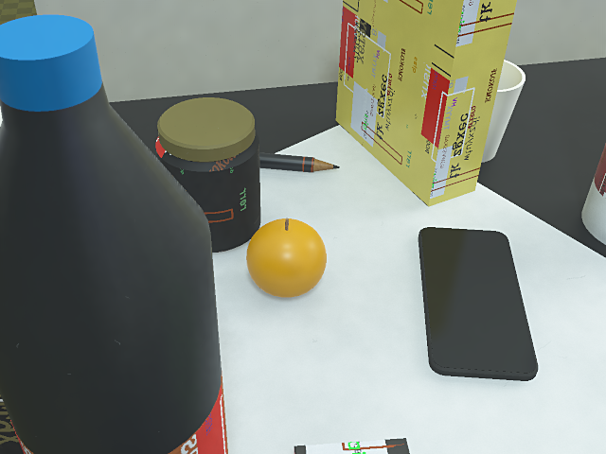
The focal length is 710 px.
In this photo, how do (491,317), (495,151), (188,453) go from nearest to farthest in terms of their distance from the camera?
(188,453) < (491,317) < (495,151)

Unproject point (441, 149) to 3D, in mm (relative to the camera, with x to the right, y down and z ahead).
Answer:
(119, -66, 615)

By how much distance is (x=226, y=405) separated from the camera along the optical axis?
481mm

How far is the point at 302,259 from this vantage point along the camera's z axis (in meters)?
0.53

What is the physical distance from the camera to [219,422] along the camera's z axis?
308mm

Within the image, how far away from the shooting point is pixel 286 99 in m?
0.80

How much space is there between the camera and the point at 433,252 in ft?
1.95

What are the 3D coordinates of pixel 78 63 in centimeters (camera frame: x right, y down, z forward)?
(-6.3, -4.6, 20.0)

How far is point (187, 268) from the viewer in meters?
0.24

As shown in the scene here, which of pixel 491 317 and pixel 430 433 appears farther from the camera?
pixel 491 317

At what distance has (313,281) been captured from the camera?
21.19 inches

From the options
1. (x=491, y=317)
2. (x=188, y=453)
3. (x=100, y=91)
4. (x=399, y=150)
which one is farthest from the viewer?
(x=399, y=150)

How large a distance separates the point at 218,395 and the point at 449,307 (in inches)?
11.27

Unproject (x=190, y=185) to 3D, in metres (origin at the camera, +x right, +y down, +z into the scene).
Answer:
(-0.086, -0.032, 0.548)

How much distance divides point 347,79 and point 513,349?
0.33 m

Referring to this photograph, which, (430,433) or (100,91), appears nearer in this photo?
(100,91)

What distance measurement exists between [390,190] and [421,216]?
0.148ft

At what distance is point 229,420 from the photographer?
1.549ft

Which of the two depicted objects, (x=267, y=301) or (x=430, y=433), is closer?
(x=430, y=433)

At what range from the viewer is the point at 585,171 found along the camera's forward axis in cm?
70.4

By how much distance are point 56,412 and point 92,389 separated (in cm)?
2.0

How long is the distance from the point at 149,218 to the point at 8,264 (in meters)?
0.04
